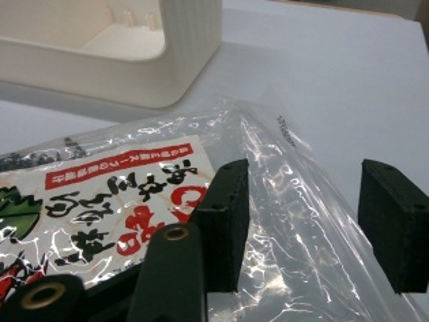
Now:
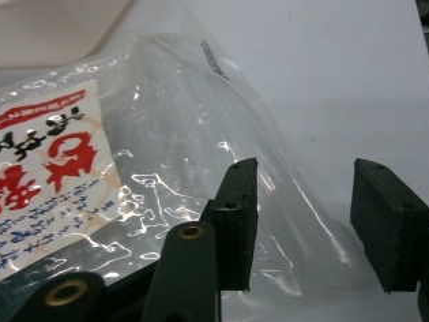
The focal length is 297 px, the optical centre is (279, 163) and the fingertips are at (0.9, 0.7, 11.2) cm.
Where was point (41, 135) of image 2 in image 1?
[161, 181]
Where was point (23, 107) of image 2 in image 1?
[141, 150]
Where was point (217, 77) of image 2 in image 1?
[290, 147]
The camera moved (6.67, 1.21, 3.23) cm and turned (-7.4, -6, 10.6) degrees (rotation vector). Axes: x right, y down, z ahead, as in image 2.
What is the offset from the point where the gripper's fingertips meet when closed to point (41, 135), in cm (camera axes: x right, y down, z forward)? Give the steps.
Match in image 1: (161, 181)
Lens distortion: small
With the camera's turn undone = (161, 181) rotated by (7.4, 6, -10.6) degrees = (198, 161)
Shift in x = 198 - 41 = 157 px
Pixels from centre = 198 - 279 = -81 px
Depth = (focal length × move right - pixels from centre × move ahead) / shift = (297 × 6.67 - (-81) × 3.23) / 157 = (1980.99 - (-261.63)) / 157 = 2242.62 / 157 = 14.3 cm
Right of the camera = (x - centre x) × depth / focal length = (41 - 279) × 14.3 / 297 = -11.5 cm
Down from the camera = (y - centre y) × depth / focal length = (135 - 163) × 14.3 / 297 = -1.3 cm
Offset = (right, down, depth) - fingertips = (-11.5, -1.3, 14.3) - (0.9, 0.7, 11.2) = (-12.4, -2.0, 3.1) cm
Between the fingers? no
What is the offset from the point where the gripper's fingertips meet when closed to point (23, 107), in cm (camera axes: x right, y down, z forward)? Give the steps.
Match in image 1: (141, 150)
Lens distortion: small
With the camera's turn undone = (141, 150) rotated by (7.4, 6, -10.6) degrees = (173, 135)
Shift in x = 173 - 23 = 150 px
Pixels from centre = 173 - 279 = -106 px
Depth = (focal length × move right - pixels from centre × move ahead) / shift = (297 × 6.67 - (-106) × 3.23) / 150 = (1980.99 - (-342.38)) / 150 = 2323.37 / 150 = 15.5 cm
Right of the camera ≈ -13.5 cm
Down from the camera ≈ -3.0 cm
Offset = (right, down, depth) - fingertips = (-13.5, -3.0, 15.5) - (0.9, 0.7, 11.2) = (-14.4, -3.7, 4.3) cm
Between the fingers? no
